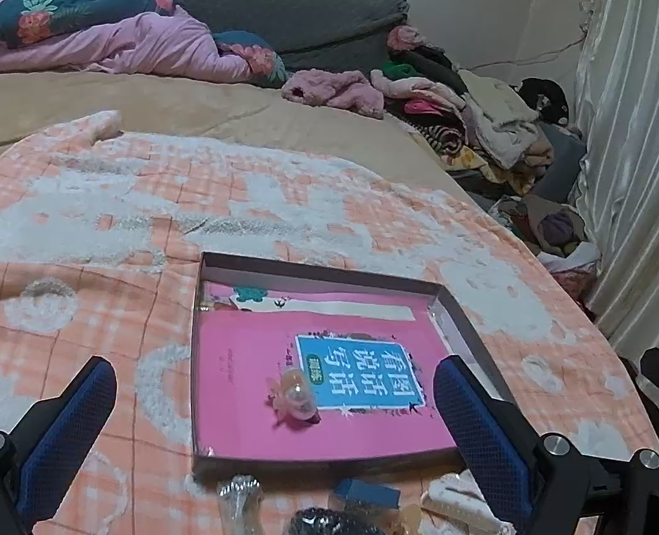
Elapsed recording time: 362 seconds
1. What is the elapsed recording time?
362 seconds
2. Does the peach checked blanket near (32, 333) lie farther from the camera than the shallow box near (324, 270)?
No
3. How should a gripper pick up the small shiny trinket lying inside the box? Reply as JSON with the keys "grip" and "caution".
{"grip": "close the fingers gently around its sides from above", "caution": "avoid squeezing hard, as it may be fragile"}
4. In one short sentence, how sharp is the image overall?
The image is somewhat soft, with fine details looking smeared.
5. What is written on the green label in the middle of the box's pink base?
The large label is blue, not green.
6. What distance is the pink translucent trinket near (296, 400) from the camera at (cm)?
28.3
